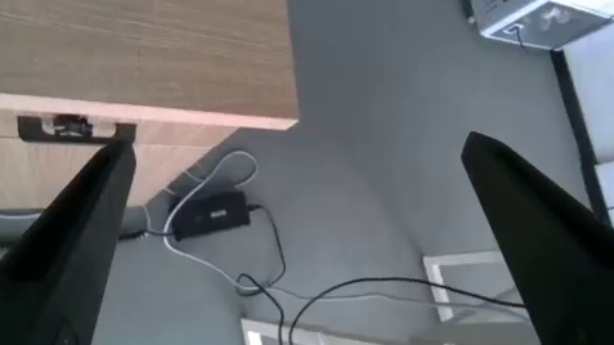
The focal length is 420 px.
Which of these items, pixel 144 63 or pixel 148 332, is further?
pixel 148 332

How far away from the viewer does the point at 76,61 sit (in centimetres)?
30.9

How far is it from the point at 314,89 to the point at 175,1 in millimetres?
1084

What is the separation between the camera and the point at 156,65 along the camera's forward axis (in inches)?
13.57

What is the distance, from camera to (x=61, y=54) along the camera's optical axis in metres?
0.303

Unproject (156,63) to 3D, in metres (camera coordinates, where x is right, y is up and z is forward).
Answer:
(-0.128, 0.093, 0.345)

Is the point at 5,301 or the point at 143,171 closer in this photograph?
the point at 5,301

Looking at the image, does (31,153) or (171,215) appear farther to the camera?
(171,215)

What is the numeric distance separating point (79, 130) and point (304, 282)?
3.128 ft

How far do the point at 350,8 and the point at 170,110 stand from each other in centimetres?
143.9

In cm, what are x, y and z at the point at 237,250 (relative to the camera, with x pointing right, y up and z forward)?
(-19.1, -21.1, 112.9)

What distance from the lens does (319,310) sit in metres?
1.239

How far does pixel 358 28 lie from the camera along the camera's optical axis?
1.624 metres

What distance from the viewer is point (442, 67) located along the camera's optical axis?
1.853m

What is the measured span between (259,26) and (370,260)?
42.72 inches

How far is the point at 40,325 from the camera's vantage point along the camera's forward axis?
0.203 feet

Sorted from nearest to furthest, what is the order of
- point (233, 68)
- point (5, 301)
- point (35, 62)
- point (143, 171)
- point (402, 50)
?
point (5, 301) → point (35, 62) → point (233, 68) → point (143, 171) → point (402, 50)

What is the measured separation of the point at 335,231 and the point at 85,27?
1089mm

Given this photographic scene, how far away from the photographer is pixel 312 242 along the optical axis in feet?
4.178

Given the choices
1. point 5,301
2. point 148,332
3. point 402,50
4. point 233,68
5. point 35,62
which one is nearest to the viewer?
point 5,301

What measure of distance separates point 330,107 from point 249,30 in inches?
41.79

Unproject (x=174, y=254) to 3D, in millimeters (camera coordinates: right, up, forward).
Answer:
(-333, -204, 1024)

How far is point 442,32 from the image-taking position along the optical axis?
6.300 feet
